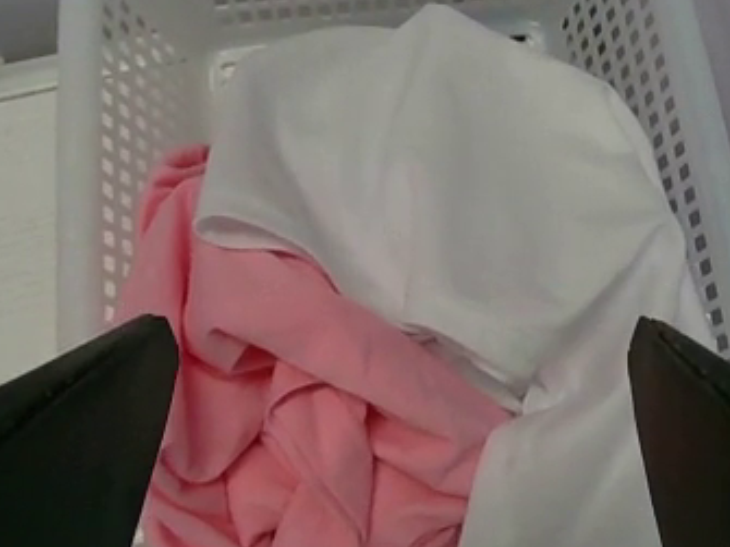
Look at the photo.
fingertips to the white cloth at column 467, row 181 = 0.20 metres
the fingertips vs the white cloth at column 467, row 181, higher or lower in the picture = lower
